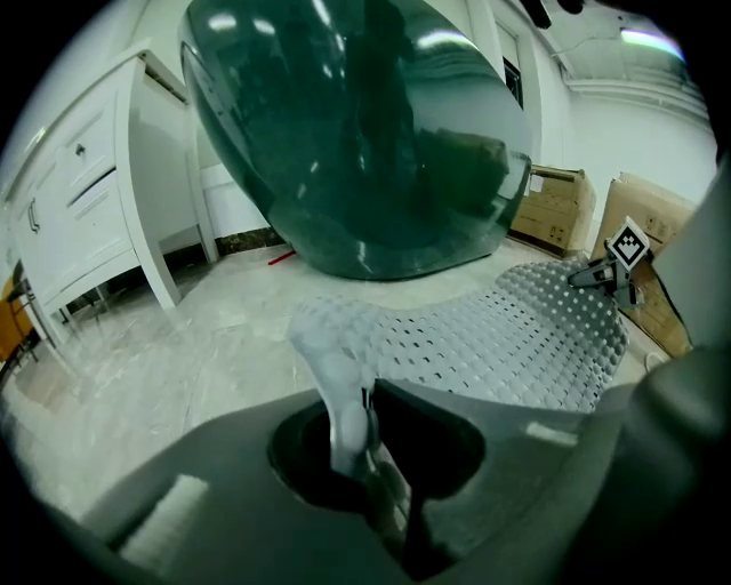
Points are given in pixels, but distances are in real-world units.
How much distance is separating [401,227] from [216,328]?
433mm

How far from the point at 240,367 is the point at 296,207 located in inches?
11.98

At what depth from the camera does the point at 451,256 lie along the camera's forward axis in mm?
452

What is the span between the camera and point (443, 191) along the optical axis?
29.2 cm

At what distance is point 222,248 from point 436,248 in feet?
3.07

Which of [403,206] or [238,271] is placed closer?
[403,206]

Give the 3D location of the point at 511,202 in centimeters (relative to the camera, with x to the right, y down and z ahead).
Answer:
(45.4, -29.2, 41.6)

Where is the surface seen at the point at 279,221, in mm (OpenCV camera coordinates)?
(-202, -168, 352)

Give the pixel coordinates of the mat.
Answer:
(503, 338)

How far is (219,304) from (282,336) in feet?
0.80

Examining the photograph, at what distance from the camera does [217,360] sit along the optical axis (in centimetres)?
22.2

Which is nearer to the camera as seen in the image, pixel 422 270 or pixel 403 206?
pixel 403 206

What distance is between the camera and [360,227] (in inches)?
13.14

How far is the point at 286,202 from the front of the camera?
0.30 metres

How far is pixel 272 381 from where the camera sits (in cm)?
20.3

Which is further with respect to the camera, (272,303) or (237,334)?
(272,303)

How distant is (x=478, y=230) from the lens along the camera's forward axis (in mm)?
425

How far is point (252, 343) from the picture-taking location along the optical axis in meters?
0.26
